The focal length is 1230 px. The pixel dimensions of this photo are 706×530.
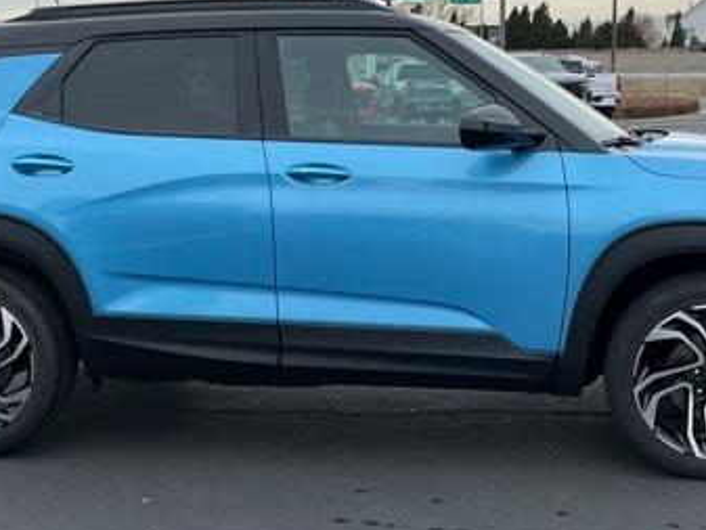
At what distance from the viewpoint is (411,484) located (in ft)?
15.2

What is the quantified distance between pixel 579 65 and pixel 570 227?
87.4 feet

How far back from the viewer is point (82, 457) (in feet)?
16.5

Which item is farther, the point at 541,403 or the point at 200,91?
the point at 541,403

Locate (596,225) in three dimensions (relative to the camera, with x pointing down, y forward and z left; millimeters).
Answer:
(-142, 4353, -866)

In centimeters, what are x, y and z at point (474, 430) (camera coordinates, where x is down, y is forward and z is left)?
(70, 526, -52)

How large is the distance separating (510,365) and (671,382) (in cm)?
60

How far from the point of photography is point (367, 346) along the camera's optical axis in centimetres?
457

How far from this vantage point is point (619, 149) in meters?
4.53

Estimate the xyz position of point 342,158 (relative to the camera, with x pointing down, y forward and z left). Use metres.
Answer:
(-0.39, 4.52, 0.04)

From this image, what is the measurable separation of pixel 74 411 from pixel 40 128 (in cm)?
149

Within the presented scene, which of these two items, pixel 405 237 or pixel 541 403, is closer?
pixel 405 237

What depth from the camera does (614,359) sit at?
177 inches

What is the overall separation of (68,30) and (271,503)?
6.67 feet

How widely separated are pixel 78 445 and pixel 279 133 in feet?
5.33

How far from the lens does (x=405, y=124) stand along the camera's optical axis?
457 cm

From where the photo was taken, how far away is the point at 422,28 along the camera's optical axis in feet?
15.2

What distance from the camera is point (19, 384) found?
4.96 meters

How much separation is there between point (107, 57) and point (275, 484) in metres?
1.79

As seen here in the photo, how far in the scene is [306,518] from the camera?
14.3 ft
